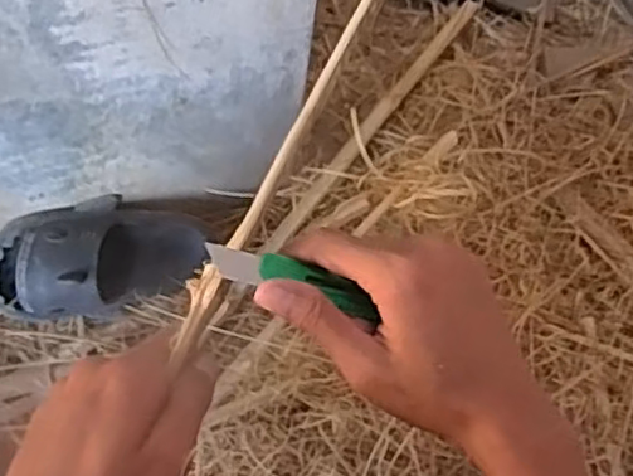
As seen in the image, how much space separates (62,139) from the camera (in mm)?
847

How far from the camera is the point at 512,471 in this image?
1.227ft

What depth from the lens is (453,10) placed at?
1.315m

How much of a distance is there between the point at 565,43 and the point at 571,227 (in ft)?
1.274

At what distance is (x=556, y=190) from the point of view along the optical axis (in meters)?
1.108

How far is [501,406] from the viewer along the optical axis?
383mm

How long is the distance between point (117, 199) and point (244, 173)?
0.165 metres

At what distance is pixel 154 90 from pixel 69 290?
0.256m

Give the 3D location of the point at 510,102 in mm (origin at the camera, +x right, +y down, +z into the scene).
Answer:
(282, -197, 1208)

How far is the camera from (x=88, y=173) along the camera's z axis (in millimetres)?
912

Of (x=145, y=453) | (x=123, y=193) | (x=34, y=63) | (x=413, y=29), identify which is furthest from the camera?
(x=413, y=29)

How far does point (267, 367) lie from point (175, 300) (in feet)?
0.558

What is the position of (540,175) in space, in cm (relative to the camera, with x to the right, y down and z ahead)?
(31.1, -8.5, 114.8)

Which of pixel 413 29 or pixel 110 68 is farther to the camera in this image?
pixel 413 29

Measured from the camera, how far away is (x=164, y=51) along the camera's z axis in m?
0.801

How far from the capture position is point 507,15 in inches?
52.13

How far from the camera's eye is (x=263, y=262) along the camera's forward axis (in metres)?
0.398

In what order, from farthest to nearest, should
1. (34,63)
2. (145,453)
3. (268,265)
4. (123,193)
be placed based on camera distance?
(123,193), (34,63), (268,265), (145,453)

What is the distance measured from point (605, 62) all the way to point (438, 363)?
1056 millimetres

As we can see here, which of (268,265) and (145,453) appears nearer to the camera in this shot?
(145,453)

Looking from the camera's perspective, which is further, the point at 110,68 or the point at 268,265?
the point at 110,68

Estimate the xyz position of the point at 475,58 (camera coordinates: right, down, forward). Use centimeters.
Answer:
(24.3, -27.6, 127.4)

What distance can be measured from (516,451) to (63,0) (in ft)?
1.791
